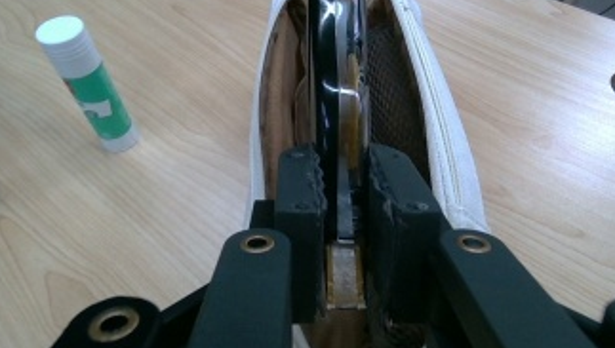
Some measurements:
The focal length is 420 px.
- pixel [530, 25] camera range: 376 mm.
- the glue stick seen at [88, 84] / pixel [457, 193] distance: 215 mm.
- pixel [227, 158] distance to camera: 289 mm.
